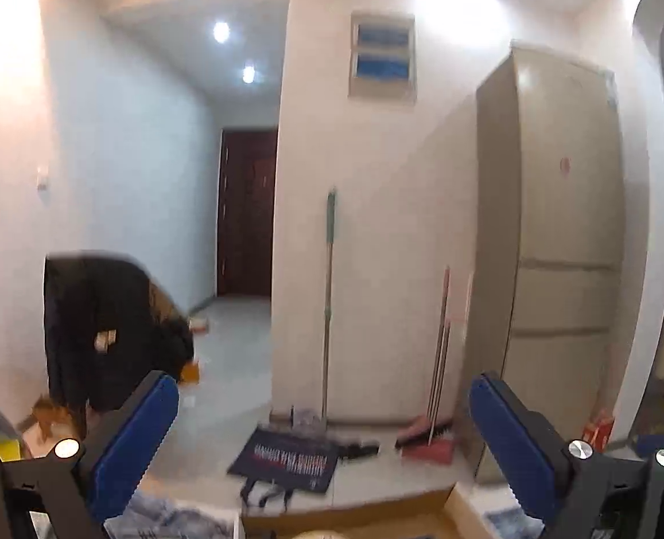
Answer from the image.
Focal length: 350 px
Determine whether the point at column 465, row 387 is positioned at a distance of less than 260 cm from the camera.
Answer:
yes
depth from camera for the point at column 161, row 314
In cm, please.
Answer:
Roughly 126.7 cm from the viewpoint.
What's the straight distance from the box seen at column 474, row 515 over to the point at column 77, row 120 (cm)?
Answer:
~239.8 cm
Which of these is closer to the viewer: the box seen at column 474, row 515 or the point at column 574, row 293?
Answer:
Going with the box seen at column 474, row 515.
